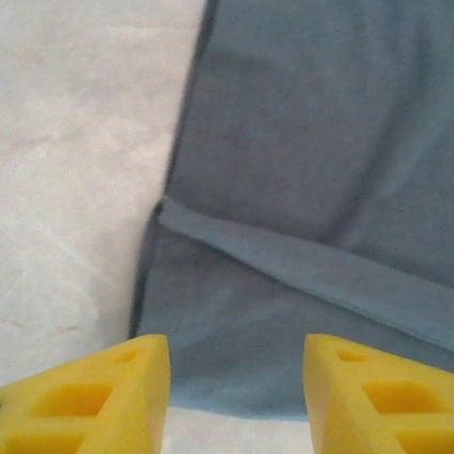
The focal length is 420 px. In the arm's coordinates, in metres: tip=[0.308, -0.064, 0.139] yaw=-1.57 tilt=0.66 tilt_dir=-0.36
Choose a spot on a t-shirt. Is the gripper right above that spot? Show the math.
T-shirt: pixel (378, 154)
Where the gripper would land: (171, 306)
Error right in the image ≈ 0.115 m
Error up in the image ≈ 0.082 m
Image right, in the arm's axes = (cos(yaw), sin(yaw)) = (cos(-1.57), sin(-1.57)) = (0.001, -1.000)
Image up, in the arm's axes = (-sin(yaw), cos(yaw)) = (1.000, 0.001)
Move = error right * image right + error up * image up = 0.115 * (0.001, -1.000) + 0.082 * (1.000, 0.001) = (0.082, -0.115) m
New position = tip + move = (0.308, -0.064) + (0.082, -0.115) = (0.390, -0.179) m
Distance to move = sqrt(0.082^2 + (-0.115)^2) = 0.141 m
Lined up (within 0.02 m)? 0.141 >= 0.02, so no
